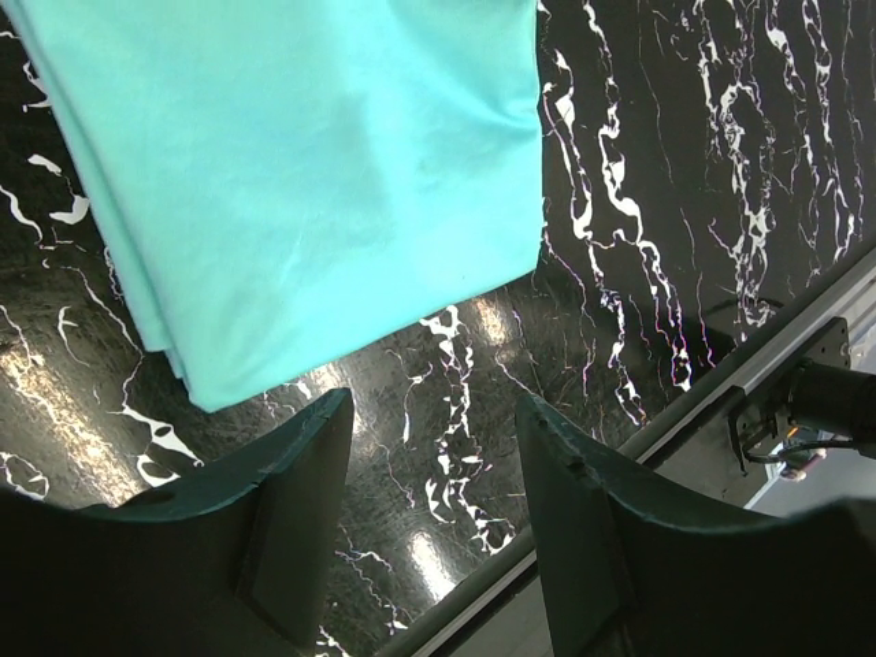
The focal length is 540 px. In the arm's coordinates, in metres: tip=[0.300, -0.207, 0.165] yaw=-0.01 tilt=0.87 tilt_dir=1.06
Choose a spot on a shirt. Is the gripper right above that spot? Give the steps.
Shirt: at (301, 178)
Going straight down, the gripper lands at: (301, 341)
Gap right in the image ≈ 0.000 m
Gap up in the image ≈ 0.077 m
Image right, in the arm's axes = (cos(yaw), sin(yaw)) = (cos(-0.01), sin(-0.01)) = (1.000, -0.010)
Image up, in the arm's axes = (-sin(yaw), cos(yaw)) = (0.010, 1.000)
Move = gap right · image right + gap up · image up = 0.000 · (1.000, -0.010) + 0.077 · (0.010, 1.000) = (0.001, 0.077) m
Target = tip + move = (0.300, -0.207) + (0.001, 0.077) = (0.301, -0.130) m
Distance to move = √(0.001² + 0.077²) = 0.077 m
Lined up (within 0.02 m)? 0.077 ≥ 0.02, so no
